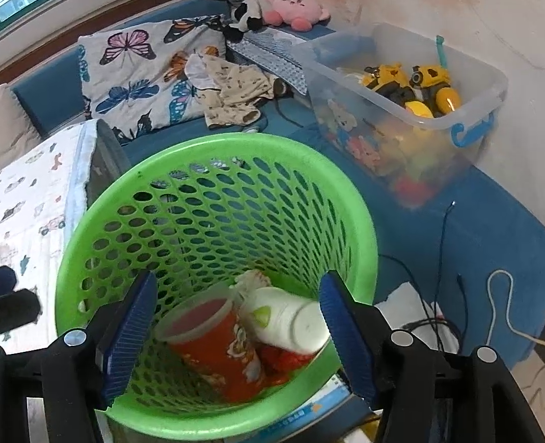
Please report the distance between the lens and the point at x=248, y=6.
95.5 cm
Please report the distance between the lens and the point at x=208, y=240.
39.7 cm
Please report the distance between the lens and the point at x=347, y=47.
73.6 cm
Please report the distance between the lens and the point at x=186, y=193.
34.1 cm
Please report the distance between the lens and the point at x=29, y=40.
119.7 cm
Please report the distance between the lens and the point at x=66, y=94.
100.1 cm
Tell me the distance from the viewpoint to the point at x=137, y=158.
93.5 cm
